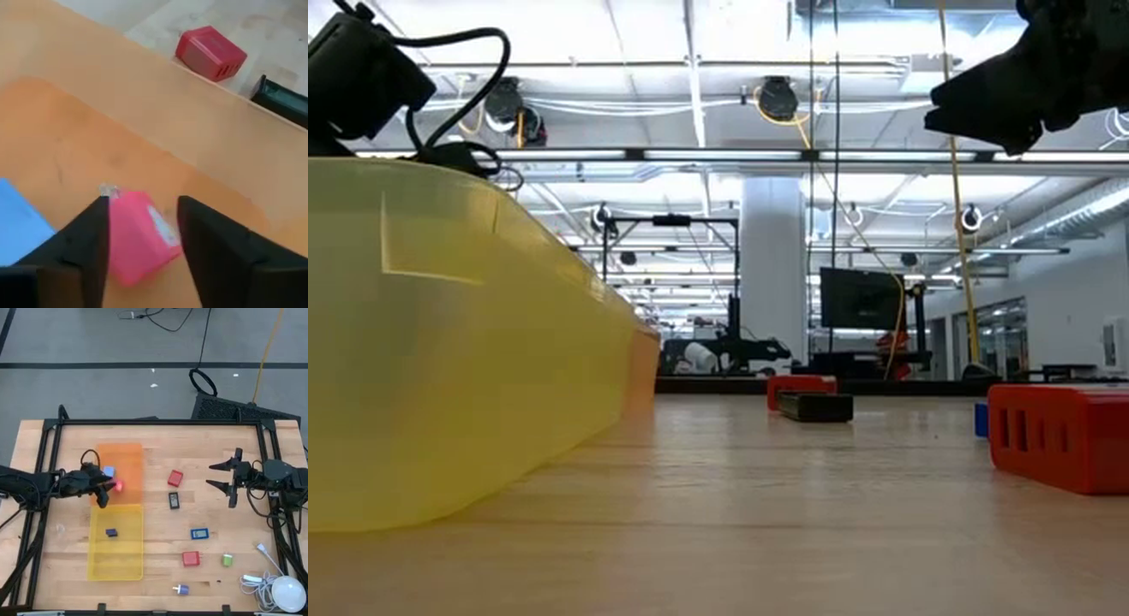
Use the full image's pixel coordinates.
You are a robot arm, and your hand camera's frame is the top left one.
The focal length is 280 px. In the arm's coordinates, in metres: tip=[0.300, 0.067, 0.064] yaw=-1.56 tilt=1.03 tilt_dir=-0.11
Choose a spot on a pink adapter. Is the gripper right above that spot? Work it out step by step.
Pink adapter: at (135, 235)
Spot straight below the gripper: (123, 239)
Gap right in the image ≈ 0.006 m
Gap up in the image ≈ 0.003 m
Image right, in the arm's axes = (cos(yaw), sin(yaw)) = (cos(-1.56), sin(-1.56)) = (0.011, -1.000)
Image up, in the arm's axes = (-sin(yaw), cos(yaw)) = (1.000, 0.011)
Move = gap right · image right + gap up · image up = 0.006 · (0.011, -1.000) + 0.003 · (1.000, 0.011) = (0.003, -0.006) m
New position = tip + move = (0.300, 0.067) + (0.003, -0.006) = (0.303, 0.061) m
Distance to move = √(0.003² + (-0.006)²) = 0.007 m
Lined up (within 0.02 m)? 0.007 < 0.02, so yes
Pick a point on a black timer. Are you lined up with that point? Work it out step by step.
Black timer: at (286, 101)
Spot straight below the gripper: (123, 239)
Gap right in the image ≈ 0.164 m
Gap up in the image ≈ 0.154 m
Image right, in the arm's axes = (cos(yaw), sin(yaw)) = (cos(-1.56), sin(-1.56)) = (0.011, -1.000)
Image up, in the arm's axes = (-sin(yaw), cos(yaw)) = (1.000, 0.011)
Move = gap right · image right + gap up · image up = 0.164 · (0.011, -1.000) + 0.154 · (1.000, 0.011) = (0.156, -0.162) m
New position = tip + move = (0.300, 0.067) + (0.156, -0.162) = (0.456, -0.095) m
Distance to move = √(0.156² + (-0.162)²) = 0.225 m
Lined up (within 0.02 m)? 0.225 ≥ 0.02, so no
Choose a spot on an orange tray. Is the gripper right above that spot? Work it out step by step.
Orange tray: at (252, 163)
Spot straight below the gripper: (123, 239)
Gap right in the image ≈ 0.093 m
Gap up in the image ≈ 0.064 m
Image right, in the arm's axes = (cos(yaw), sin(yaw)) = (cos(-1.56), sin(-1.56)) = (0.011, -1.000)
Image up, in the arm's axes = (-sin(yaw), cos(yaw)) = (1.000, 0.011)
Move = gap right · image right + gap up · image up = 0.093 · (0.011, -1.000) + 0.064 · (1.000, 0.011) = (0.065, -0.092) m
New position = tip + move = (0.300, 0.067) + (0.065, -0.092) = (0.365, -0.025) m
Distance to move = √(0.065² + (-0.092)²) = 0.113 m
Lined up (within 0.02 m)? 0.113 ≥ 0.02, so no
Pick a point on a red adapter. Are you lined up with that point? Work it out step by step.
Red adapter: at (210, 51)
Spot straight below the gripper: (123, 239)
Gap right in the image ≈ 0.089 m
Gap up in the image ≈ 0.196 m
Image right, in the arm's axes = (cos(yaw), sin(yaw)) = (cos(-1.56), sin(-1.56)) = (0.011, -1.000)
Image up, in the arm's axes = (-sin(yaw), cos(yaw)) = (1.000, 0.011)
Move = gap right · image right + gap up · image up = 0.089 · (0.011, -1.000) + 0.196 · (1.000, 0.011) = (0.197, -0.087) m
New position = tip + move = (0.300, 0.067) + (0.197, -0.087) = (0.497, -0.020) m
Distance to move = √(0.197² + (-0.087)²) = 0.215 m
Lined up (within 0.02 m)? 0.215 ≥ 0.02, so no
